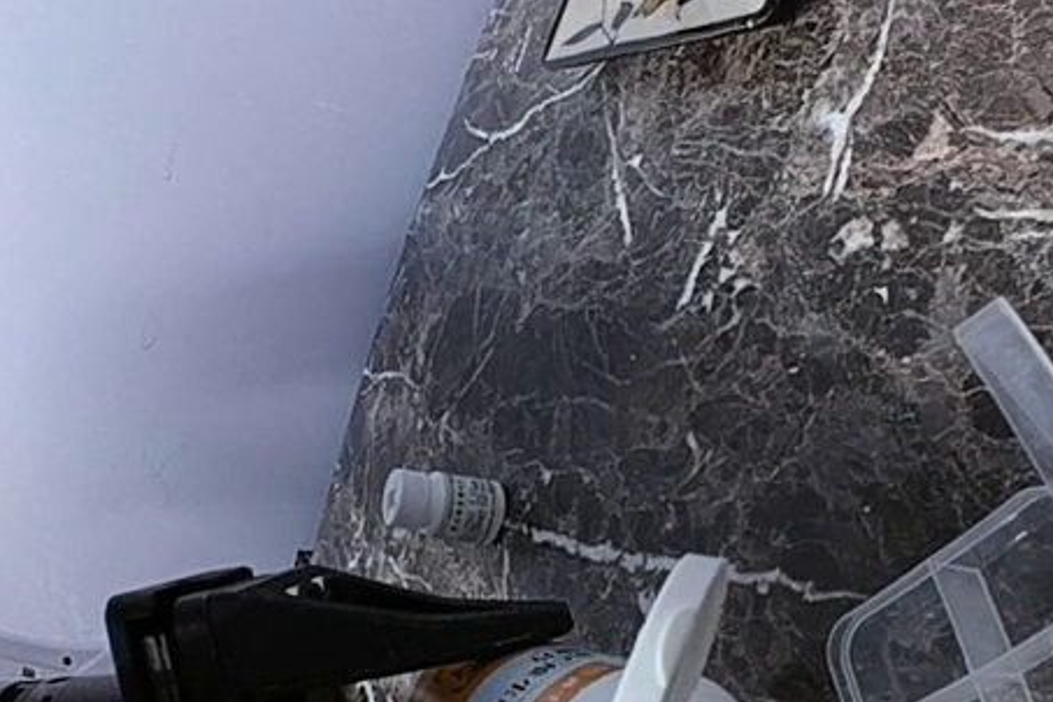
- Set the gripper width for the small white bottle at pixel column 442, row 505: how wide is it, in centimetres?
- 3.0 cm, roughly.
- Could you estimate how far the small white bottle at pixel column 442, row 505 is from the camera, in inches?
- Estimated at 13.1 in.
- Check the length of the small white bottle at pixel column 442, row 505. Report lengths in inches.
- 2.2 in or so.
